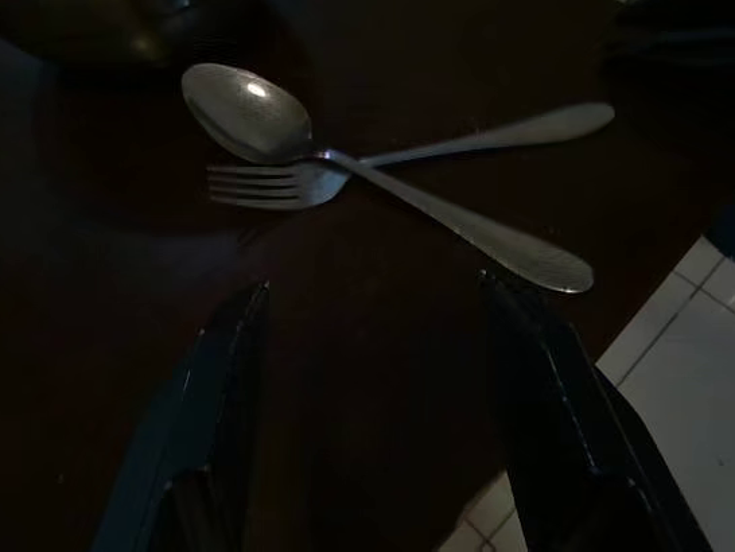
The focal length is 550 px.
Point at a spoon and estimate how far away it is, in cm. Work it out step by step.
Position in the image: (259, 121)
Edges: (182, 81), (576, 292)
Apparent size = sqrt((576 - 182)^2 + (292 - 81)^2) = 447 px
Physical size: about 17.7 cm
Depth = focal length * physical size / apparent size = 550 * 17.7 / 447 = 21.8 cm
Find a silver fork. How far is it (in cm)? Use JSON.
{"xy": [291, 187], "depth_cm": 22.9}
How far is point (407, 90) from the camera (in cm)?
25.4
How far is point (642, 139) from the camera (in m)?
0.23
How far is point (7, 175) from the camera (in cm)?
25.0
